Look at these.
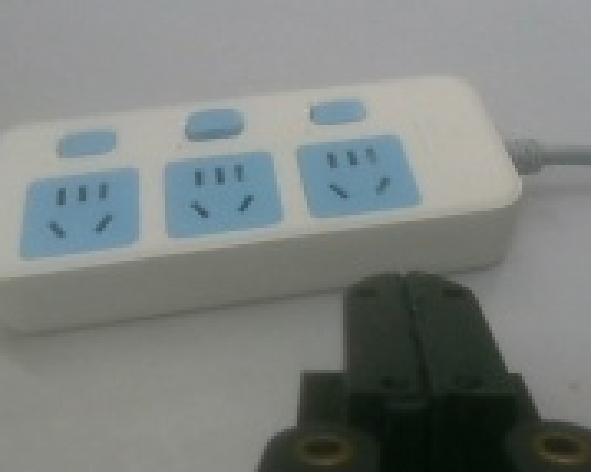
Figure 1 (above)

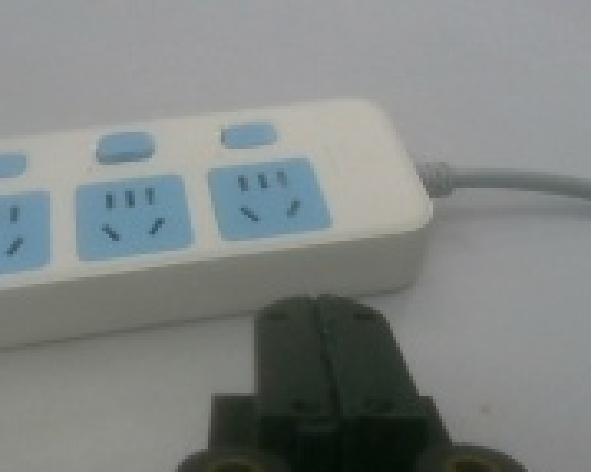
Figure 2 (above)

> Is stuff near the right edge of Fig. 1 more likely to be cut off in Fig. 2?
no
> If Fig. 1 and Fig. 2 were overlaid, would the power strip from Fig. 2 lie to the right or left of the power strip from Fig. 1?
left
